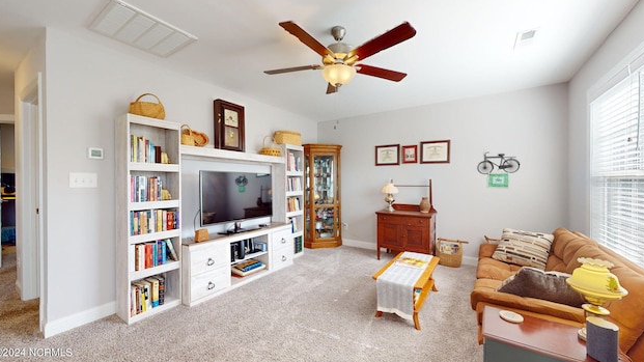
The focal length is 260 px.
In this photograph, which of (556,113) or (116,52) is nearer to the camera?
(116,52)

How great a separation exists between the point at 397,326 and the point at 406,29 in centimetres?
223

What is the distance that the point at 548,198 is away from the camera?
3.39m

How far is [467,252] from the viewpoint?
3868mm

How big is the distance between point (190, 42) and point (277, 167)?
212cm

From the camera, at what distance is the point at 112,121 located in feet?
8.09

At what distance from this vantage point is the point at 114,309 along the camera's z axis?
2442mm

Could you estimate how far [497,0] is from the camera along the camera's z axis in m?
1.74

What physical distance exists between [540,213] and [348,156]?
2.99m

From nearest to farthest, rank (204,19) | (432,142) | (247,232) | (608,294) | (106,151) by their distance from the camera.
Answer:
(608,294), (204,19), (106,151), (247,232), (432,142)

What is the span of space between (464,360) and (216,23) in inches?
120

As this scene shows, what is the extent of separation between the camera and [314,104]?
4157 millimetres

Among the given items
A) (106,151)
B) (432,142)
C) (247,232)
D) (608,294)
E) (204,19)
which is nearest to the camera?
(608,294)

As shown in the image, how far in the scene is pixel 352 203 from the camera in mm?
4941

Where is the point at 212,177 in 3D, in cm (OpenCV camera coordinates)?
(-126, -4, 301)

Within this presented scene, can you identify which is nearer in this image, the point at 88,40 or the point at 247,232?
the point at 88,40

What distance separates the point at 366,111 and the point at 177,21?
3.20 m

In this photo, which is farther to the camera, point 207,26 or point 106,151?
point 106,151

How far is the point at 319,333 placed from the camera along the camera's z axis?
2.11m

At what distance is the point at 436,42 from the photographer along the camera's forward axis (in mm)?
2264

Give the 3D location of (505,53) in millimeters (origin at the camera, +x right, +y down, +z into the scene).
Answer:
(1758, -1220, 2479)

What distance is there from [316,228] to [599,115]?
12.8 feet

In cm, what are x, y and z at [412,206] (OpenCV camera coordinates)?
(149, 43, 427)
